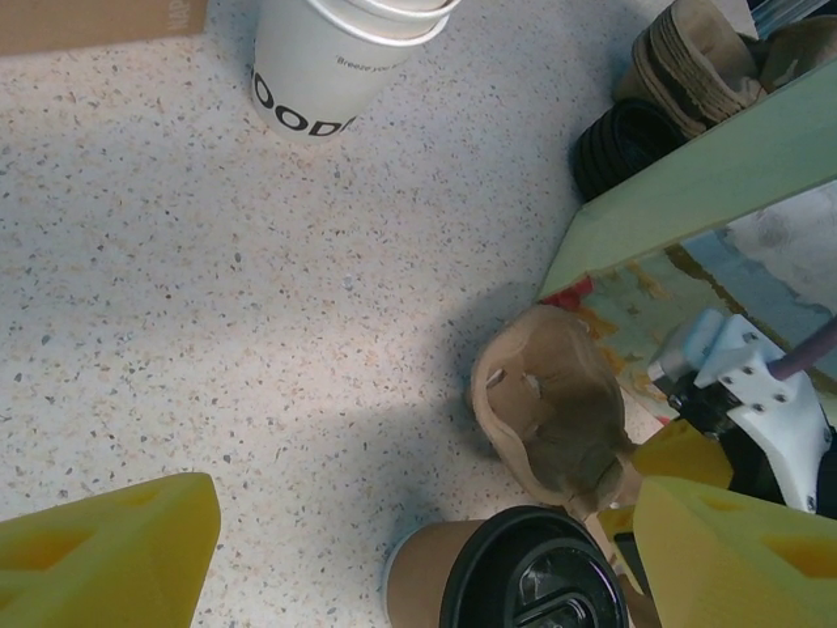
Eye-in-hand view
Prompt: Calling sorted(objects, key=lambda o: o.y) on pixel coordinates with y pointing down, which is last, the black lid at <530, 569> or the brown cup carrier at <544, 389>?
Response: The black lid

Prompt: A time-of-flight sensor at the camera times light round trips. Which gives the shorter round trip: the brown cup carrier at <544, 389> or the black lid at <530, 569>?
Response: The black lid

